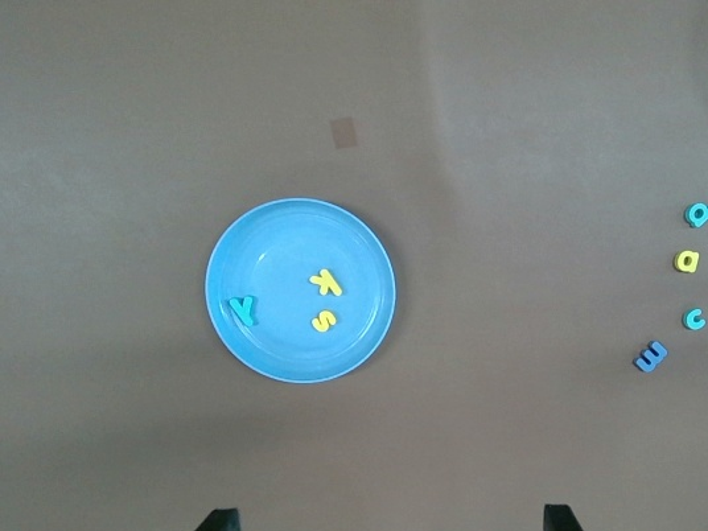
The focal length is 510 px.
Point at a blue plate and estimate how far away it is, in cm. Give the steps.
Location: (300, 284)
Edges: (206, 290), (395, 290)
Apparent size = 395 - 206 = 189 px
Real size ≈ 19.8 cm
Depth = focal length × real size / apparent size = 510 × 19.8 / 189 = 53.4 cm
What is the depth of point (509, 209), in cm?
57.4
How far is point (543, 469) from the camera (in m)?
0.64
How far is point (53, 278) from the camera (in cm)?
53.5
